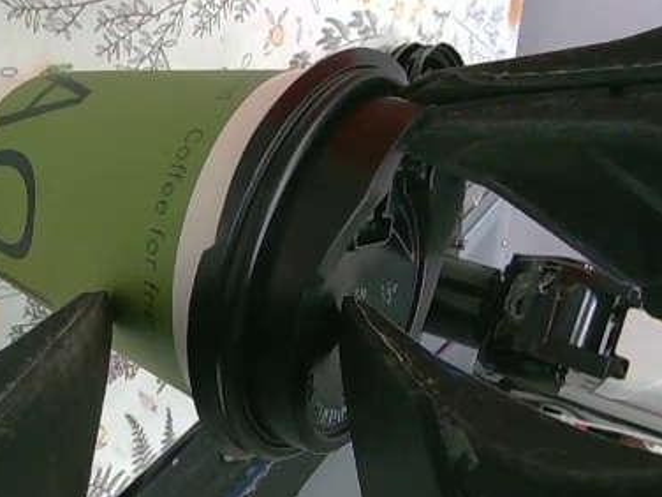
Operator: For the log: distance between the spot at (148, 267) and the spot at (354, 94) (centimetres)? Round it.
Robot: ~5 centimetres
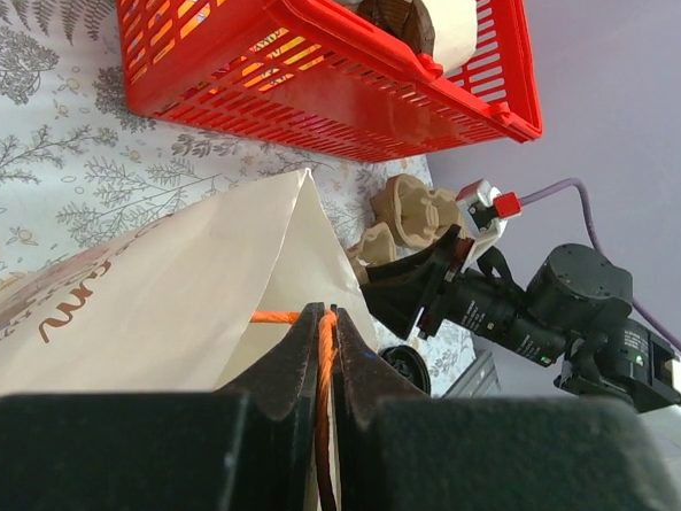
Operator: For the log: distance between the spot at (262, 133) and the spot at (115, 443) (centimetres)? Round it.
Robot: ~47 centimetres
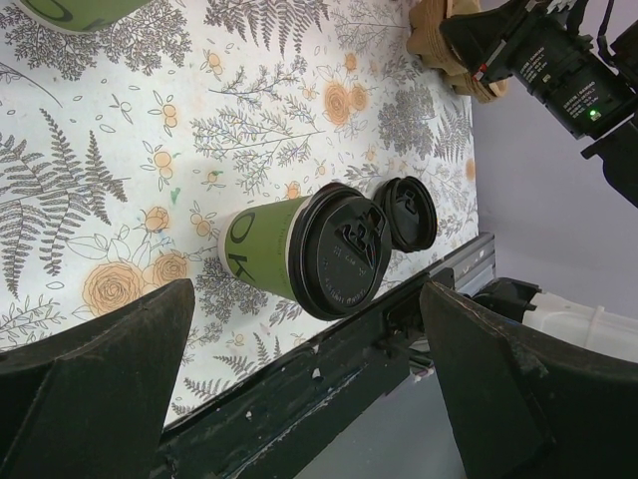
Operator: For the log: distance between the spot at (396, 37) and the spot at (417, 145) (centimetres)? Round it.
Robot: ~14 centimetres
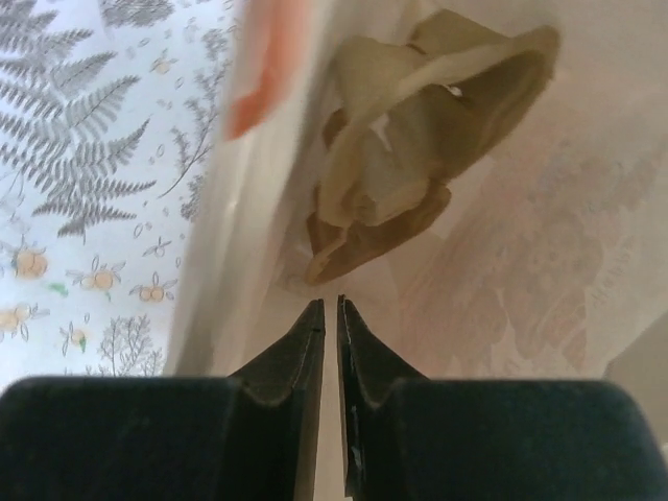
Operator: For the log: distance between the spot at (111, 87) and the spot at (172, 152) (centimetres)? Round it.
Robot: ~6 centimetres
